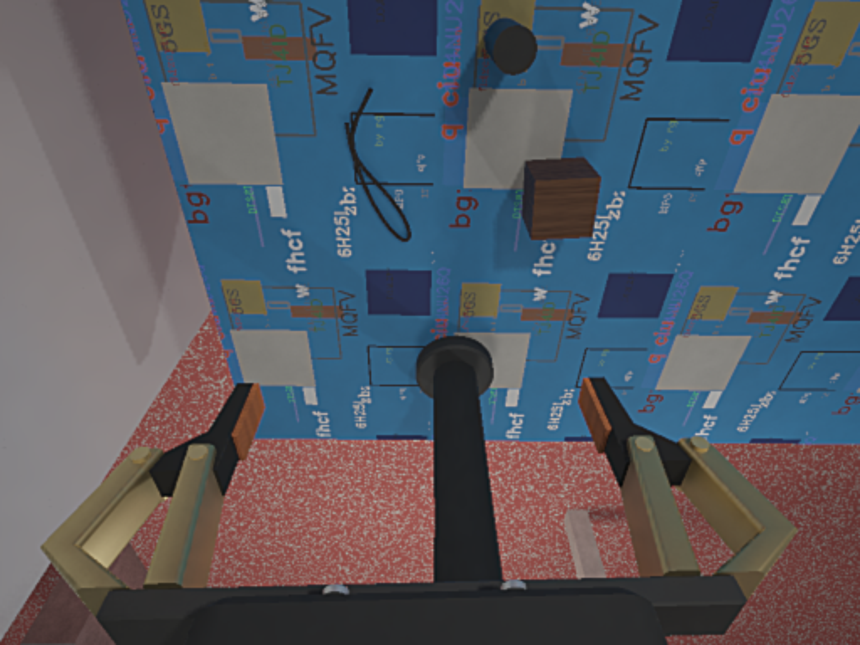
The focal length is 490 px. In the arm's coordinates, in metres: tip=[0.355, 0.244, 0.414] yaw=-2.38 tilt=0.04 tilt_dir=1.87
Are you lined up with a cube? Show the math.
Cube: at (560, 199)
Where the gripper would land: (425, 132)
Gap right in the image ≈ 0.111 m
Gap up in the image ≈ -0.039 m
Image right, in the arm's axes = (cos(yaw), sin(yaw)) = (cos(-2.38), sin(-2.38)) = (-0.724, -0.690)
Image up, in the arm's axes = (-sin(yaw), cos(yaw)) = (0.690, -0.724)
Move = gap right × image right + gap up × image up = 0.111 × (-0.724, -0.690) + (-0.039) × (0.690, -0.724) = (-0.107, -0.048) m
Target = tip + move = (0.355, 0.244) + (-0.107, -0.048) = (0.248, 0.196) m
Length of the move = √((-0.107)² + (-0.048)²) = 0.117 m
Lined up (within 0.02 m)? 0.117 ≥ 0.02, so no
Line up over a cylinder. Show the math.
Cylinder: at (511, 46)
Where the gripper would land: (425, 132)
Gap right in the image ≈ 0.058 m
Gap up in the image ≈ 0.071 m
Image right, in the arm's axes = (cos(yaw), sin(yaw)) = (cos(-2.38), sin(-2.38)) = (-0.724, -0.690)
Image up, in the arm's axes = (-sin(yaw), cos(yaw)) = (0.690, -0.724)
Move = gap right × image right + gap up × image up = 0.058 × (-0.724, -0.690) + 0.071 × (0.690, -0.724) = (0.007, -0.091) m
Target = tip + move = (0.355, 0.244) + (0.007, -0.091) = (0.362, 0.153) m
Length of the move = √(0.007² + (-0.091)²) = 0.091 m
Already lined up (within 0.02 m)? 0.091 ≥ 0.02, so no
